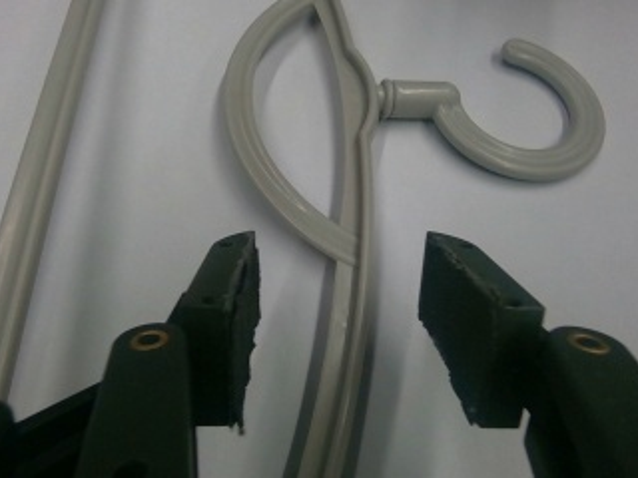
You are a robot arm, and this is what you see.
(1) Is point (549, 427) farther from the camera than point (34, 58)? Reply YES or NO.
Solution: NO.
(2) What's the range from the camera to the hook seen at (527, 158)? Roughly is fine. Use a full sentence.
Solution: The hook seen at (527, 158) lies at roughly 15 cm from the camera.
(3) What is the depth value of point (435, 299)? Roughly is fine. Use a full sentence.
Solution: In this image, the depth of point (435, 299) is roughly 9 cm.
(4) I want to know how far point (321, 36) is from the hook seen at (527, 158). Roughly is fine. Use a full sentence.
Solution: The estimated distance from the hook seen at (527, 158) to point (321, 36) is 9 cm.
